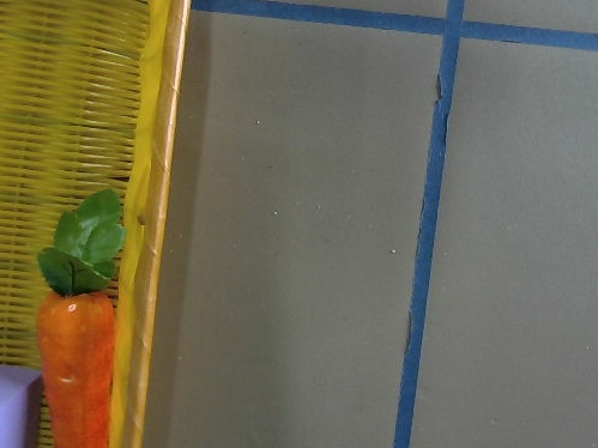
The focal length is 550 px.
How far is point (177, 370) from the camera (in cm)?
35.2
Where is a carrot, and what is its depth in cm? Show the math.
Location: (76, 315)
Opposite edges: (37, 335), (113, 341)
Size in pixels = √((113 - 37)² + (341 - 335)²) = 76 px
Actual size ≈ 4.1 cm
Distance from the camera = focal length · actual size / size in pixels = 550 · 4.1 / 76 = 29.7 cm
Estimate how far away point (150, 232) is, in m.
0.283
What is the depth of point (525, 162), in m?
0.341
